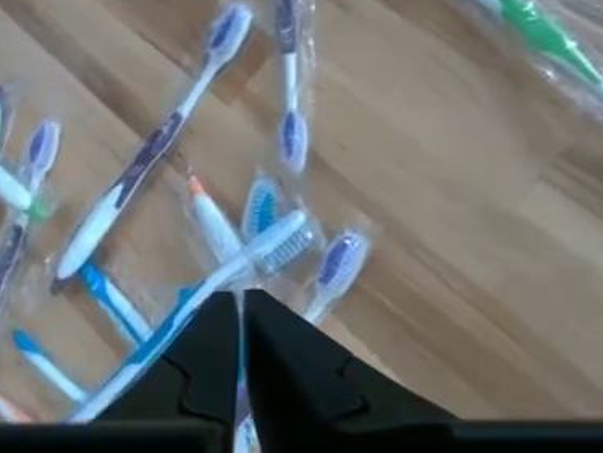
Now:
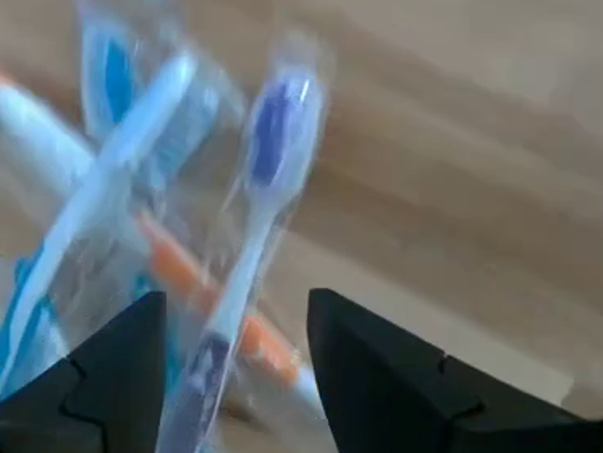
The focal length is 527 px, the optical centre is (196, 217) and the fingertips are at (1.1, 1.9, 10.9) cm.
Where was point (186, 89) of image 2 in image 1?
[299, 227]
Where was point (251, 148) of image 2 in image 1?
[322, 264]
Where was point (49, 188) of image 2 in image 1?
[213, 255]
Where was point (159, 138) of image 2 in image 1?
[278, 246]
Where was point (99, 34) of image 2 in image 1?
[261, 186]
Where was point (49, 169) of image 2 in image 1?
[216, 245]
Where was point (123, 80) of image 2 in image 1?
[268, 212]
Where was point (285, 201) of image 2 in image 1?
[333, 296]
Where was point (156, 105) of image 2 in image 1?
[282, 230]
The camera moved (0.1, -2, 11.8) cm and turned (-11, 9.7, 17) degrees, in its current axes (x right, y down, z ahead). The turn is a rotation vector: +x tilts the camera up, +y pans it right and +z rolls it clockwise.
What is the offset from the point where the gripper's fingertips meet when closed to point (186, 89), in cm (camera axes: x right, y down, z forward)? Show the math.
Same point in image 1: (299, 227)
Lens distortion: small
Without the rotation = (299, 227) rotated by (11, -9.7, -17) degrees = (194, 109)
Parallax in y = 109 - 89 = 20 px
Pixels from centre = 109 - 217 = -108 px
Depth = (focal length * move down - pixels from centre * move ahead) / parallax = (527 * (-2) - (-108) * 11.8) / 20 = (-1054 - (-1274.4)) / 20 = 220.4 / 20 = 11.0 cm
Right of the camera = (x - centre x) * depth / focal length = (186 - 196) * 11.0 / 527 = -0.2 cm
Down from the camera = (y - centre y) * depth / focal length = (89 - 217) * 11.0 / 527 = -2.7 cm
Offset = (right, down, depth) - fingertips = (-0.2, -2.7, 11.0) - (1.1, 1.9, 10.9) = (-1.3, -4.6, 0.1) cm
If I closed now, would that point be between the fingertips? no
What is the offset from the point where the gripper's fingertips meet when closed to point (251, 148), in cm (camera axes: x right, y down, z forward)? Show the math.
Same point in image 1: (322, 264)
Lens distortion: small
Without the rotation = (322, 264) rotated by (11, -9.7, -17) degrees = (225, 139)
Parallax in x = 225 - 251 = -26 px
Pixels from centre = 225 - 196 = 29 px
Depth = (focal length * move right - pixels from centre * move ahead) / parallax = (527 * 0.1 - 29 * 11.8) / (-26) = (52.7 - 342.2) / (-26) = -289.5 / (-26) = 11.1 cm
Right of the camera = (x - centre x) * depth / focal length = (251 - 196) * 11.1 / 527 = 1.2 cm
Down from the camera = (y - centre y) * depth / focal length = (148 - 217) * 11.1 / 527 = -1.5 cm
Offset = (right, down, depth) - fingertips = (1.2, -1.5, 11.1) - (1.1, 1.9, 10.9) = (0.1, -3.4, 0.2) cm
If I closed now, would that point be between the fingertips? no
